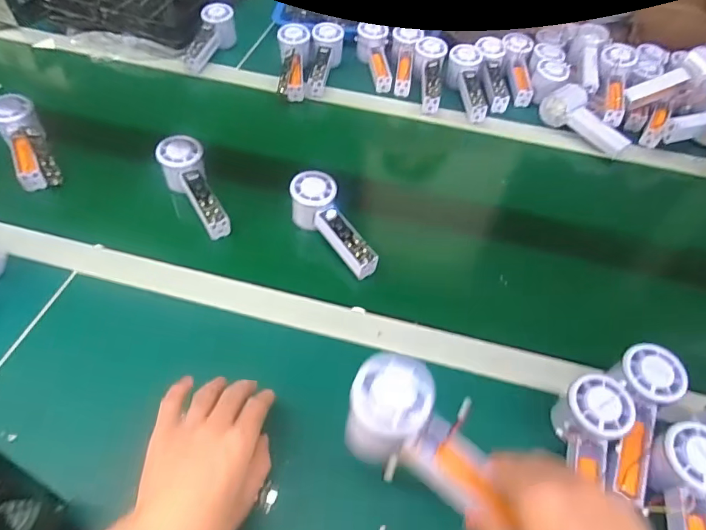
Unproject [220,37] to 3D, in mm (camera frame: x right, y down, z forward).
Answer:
(-249, -429, 885)

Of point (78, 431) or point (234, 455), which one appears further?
point (78, 431)

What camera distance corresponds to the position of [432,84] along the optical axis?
0.803m

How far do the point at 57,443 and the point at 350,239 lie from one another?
365 millimetres

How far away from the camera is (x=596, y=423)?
415mm

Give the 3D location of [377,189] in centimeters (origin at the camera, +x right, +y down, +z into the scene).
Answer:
(8.7, -26.8, 165.8)

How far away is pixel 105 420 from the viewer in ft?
1.542

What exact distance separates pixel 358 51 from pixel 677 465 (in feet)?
2.659

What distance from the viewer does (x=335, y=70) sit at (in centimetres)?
92.1

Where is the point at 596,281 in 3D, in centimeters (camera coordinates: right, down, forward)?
(60.7, 4.2, 116.7)

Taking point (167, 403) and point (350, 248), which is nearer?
point (167, 403)

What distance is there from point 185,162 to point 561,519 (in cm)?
56.2

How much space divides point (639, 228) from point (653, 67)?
32.8 cm

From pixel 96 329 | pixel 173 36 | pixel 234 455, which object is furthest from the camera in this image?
pixel 173 36

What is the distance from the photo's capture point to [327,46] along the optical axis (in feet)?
2.781

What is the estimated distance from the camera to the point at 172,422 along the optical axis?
1.192 feet

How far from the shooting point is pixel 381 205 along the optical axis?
65.92 inches

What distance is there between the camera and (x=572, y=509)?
0.239 m

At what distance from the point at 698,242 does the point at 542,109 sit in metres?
0.448

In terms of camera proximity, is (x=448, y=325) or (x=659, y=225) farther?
(x=448, y=325)

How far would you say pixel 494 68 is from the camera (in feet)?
2.726

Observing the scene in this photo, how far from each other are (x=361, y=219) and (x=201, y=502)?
145.7cm

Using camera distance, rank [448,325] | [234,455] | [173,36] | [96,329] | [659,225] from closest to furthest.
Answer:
[234,455] → [96,329] → [173,36] → [659,225] → [448,325]
